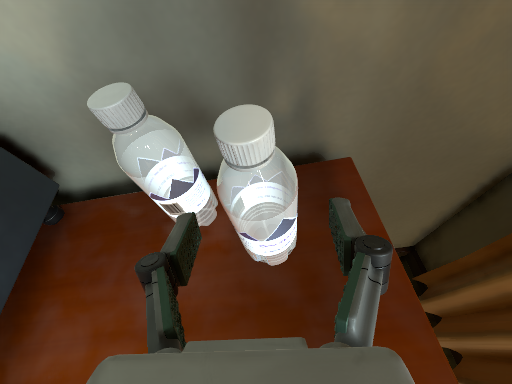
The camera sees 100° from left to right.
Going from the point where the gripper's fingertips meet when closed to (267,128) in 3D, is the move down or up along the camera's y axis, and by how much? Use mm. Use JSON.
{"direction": "up", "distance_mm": 54}

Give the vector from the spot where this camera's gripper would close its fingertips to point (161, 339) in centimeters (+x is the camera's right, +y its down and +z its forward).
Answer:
(-3.8, 3.0, -7.9)

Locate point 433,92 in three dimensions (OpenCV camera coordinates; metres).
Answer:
(0.241, -0.135, 0.292)

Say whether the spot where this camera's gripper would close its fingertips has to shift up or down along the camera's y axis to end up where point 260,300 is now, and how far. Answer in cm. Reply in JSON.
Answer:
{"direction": "down", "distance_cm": 8.6}

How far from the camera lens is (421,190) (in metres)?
0.509

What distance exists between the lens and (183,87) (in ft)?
0.832

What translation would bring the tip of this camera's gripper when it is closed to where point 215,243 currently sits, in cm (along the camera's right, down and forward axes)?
(-5.3, 3.9, 10.2)

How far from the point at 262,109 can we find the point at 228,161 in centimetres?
3.3

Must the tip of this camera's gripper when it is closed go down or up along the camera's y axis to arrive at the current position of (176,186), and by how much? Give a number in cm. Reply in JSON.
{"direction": "up", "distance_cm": 2.8}

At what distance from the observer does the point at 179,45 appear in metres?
0.218

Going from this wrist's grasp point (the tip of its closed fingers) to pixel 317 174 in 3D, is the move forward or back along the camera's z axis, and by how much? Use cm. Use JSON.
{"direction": "forward", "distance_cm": 13.6}

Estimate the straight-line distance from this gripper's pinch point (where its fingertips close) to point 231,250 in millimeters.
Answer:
109

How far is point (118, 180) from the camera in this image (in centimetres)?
37.7

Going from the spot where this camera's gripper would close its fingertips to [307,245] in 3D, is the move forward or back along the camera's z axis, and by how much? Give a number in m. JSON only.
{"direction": "forward", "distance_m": 0.085}

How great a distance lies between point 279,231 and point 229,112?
92 mm

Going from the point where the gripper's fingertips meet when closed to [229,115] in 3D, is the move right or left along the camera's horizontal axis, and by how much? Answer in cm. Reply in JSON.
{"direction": "left", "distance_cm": 1.8}

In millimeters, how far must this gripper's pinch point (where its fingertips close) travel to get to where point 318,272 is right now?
109

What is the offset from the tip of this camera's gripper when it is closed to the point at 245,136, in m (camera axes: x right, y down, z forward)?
(-0.009, -0.050, -0.052)

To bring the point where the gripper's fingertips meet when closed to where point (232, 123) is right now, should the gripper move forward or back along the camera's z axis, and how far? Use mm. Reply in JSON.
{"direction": "back", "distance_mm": 46}

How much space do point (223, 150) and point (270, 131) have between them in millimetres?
26
